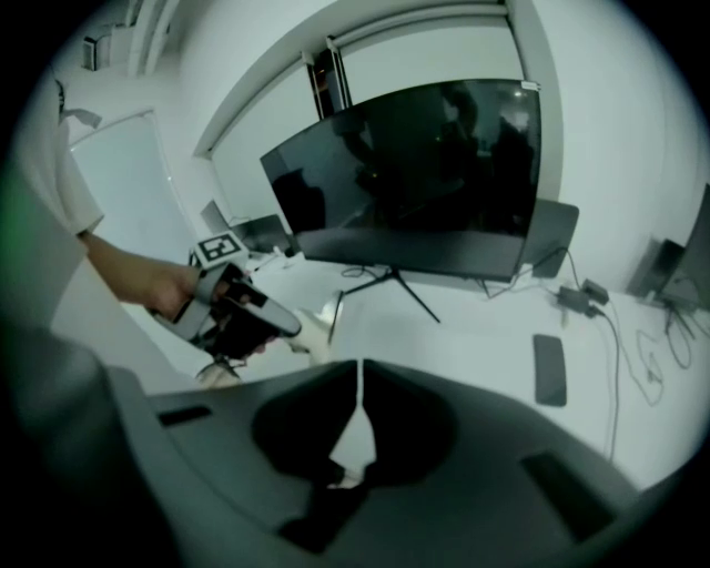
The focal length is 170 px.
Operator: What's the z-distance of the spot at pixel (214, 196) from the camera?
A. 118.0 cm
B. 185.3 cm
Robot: A. 118.0 cm
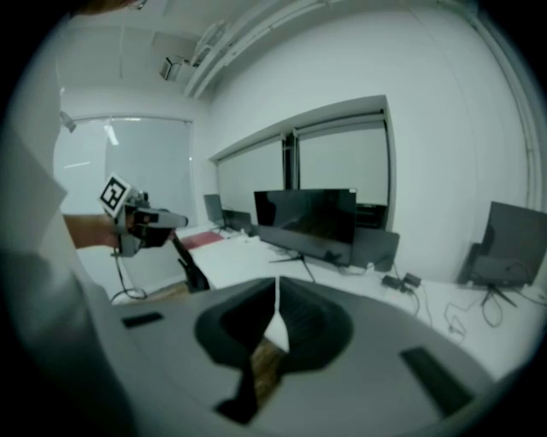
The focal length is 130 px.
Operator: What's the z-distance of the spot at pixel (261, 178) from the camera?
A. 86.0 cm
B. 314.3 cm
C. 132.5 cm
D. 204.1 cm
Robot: C. 132.5 cm
